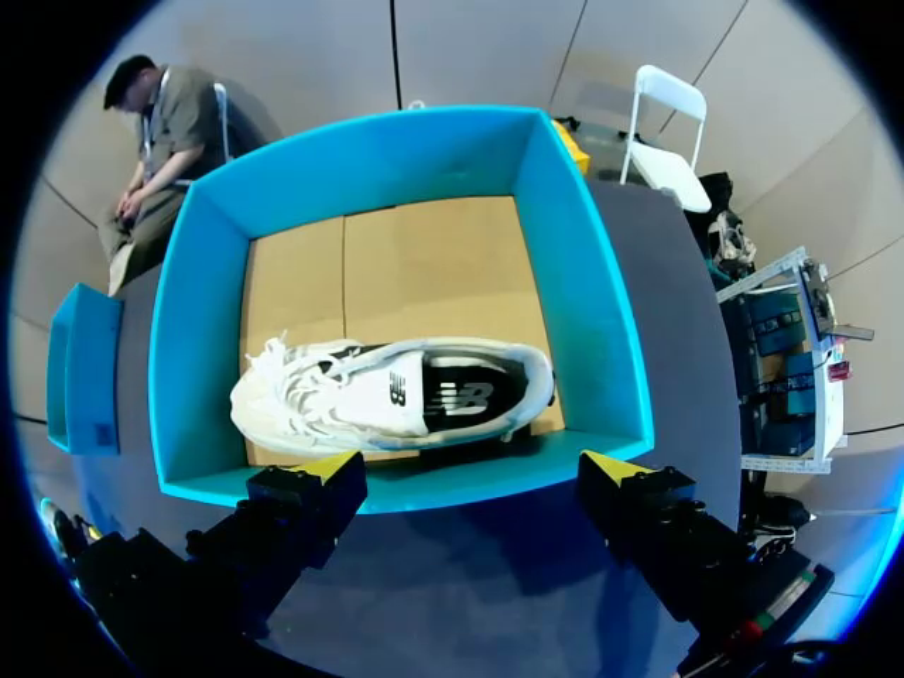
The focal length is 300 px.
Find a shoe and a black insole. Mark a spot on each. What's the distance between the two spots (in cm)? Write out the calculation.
Shoe: at (418, 394), depth ≈ 17.6 cm
Black insole: at (462, 396), depth ≈ 24.4 cm
Offset in the image plane ≈ 2.7 cm
Depth offset = 24.4 − 17.6 = 6.8 cm
Total distance = √(offset in the image plane² + depth offset²) = √(2.7² + 6.8²) = 7.3 cm
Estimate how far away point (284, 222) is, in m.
0.290
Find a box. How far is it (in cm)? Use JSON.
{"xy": [456, 151], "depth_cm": 25.4}
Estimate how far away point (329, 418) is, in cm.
18.3
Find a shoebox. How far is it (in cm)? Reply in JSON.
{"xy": [397, 243], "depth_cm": 31.3}
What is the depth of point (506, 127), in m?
0.227
